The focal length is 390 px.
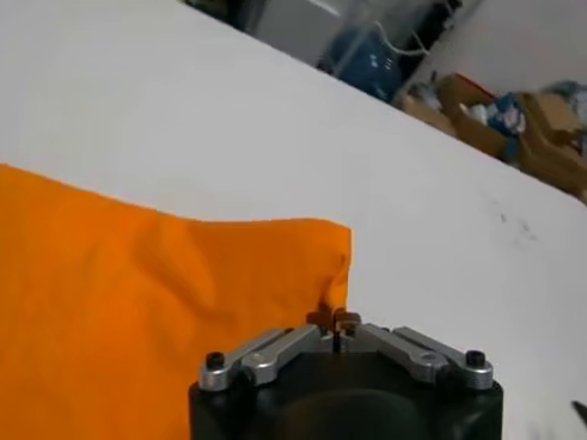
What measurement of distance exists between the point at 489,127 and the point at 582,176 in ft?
2.023

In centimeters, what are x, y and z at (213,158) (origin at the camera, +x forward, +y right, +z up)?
(38.9, -7.8, 6.0)

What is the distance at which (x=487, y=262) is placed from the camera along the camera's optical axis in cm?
51.7

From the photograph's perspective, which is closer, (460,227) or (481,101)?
(460,227)

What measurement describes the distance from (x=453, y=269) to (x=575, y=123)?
6.970 feet

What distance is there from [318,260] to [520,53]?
2354 mm

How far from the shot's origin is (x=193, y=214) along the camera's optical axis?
1.129 ft

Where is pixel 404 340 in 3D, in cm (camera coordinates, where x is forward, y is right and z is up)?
(19.3, 5.6, -6.0)

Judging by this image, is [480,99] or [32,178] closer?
[32,178]

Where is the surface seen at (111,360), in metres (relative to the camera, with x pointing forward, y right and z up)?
(0.260, -0.118, -0.092)

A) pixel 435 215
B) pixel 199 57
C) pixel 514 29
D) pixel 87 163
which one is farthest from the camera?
pixel 514 29

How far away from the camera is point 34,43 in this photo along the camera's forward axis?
0.361 m

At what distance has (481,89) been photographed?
7.269ft

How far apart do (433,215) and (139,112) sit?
0.371 m

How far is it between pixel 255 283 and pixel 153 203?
119 millimetres

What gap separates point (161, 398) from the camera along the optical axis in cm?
26.1

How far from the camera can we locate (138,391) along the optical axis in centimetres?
25.9

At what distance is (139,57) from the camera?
41.3 cm

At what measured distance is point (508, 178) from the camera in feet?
2.256

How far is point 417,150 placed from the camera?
0.585 metres

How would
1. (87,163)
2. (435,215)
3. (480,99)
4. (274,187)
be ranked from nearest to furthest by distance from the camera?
(87,163)
(274,187)
(435,215)
(480,99)

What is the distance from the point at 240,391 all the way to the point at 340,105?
460mm

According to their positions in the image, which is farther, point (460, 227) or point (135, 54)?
point (460, 227)
